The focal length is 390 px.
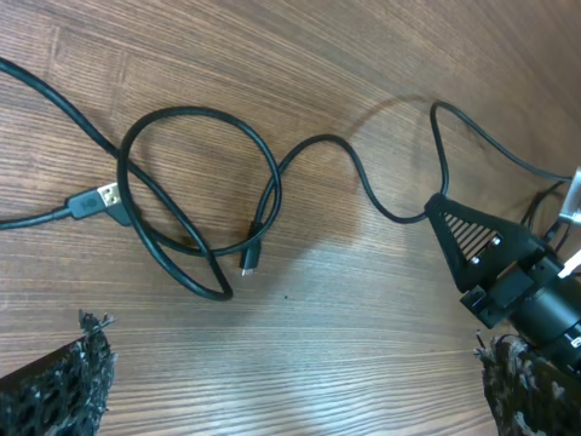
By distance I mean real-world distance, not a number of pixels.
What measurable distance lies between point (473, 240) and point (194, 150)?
0.738 feet

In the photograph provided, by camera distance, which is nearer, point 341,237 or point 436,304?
point 341,237

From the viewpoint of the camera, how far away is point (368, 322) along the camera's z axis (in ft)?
1.381

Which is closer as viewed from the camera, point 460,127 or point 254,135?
point 254,135

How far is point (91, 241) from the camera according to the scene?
0.839 feet

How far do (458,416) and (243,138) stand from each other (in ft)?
1.780

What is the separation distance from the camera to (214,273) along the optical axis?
0.986ft

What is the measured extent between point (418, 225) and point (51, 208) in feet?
1.129

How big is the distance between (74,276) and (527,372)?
257 millimetres

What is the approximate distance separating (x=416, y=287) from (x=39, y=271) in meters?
0.372

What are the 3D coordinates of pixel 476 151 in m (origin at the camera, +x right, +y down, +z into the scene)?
(0.223, -0.079, 0.462)

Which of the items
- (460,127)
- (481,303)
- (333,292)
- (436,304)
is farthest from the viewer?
(436,304)

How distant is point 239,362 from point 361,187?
194 mm

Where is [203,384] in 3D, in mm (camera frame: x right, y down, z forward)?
(-71, 137, 325)

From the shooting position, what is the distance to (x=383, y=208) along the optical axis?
0.394m

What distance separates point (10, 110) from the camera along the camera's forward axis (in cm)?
22.0

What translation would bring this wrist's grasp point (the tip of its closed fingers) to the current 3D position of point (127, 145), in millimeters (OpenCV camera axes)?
(-103, -79, 151)

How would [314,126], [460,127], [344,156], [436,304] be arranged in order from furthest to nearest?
[436,304], [460,127], [344,156], [314,126]

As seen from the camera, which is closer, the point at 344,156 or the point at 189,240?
the point at 189,240

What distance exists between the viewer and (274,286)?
34.2cm

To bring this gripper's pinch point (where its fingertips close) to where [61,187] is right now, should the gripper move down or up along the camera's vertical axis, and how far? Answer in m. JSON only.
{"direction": "up", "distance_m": 0.053}

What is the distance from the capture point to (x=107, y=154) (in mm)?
250

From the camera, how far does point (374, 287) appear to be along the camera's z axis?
1.357 ft

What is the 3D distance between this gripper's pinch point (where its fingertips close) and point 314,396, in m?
0.340

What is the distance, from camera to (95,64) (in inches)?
9.31

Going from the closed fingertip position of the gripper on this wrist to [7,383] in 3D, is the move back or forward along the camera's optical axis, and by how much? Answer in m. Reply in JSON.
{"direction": "back", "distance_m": 0.027}

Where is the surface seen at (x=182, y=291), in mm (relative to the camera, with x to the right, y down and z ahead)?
(-81, 55, 297)
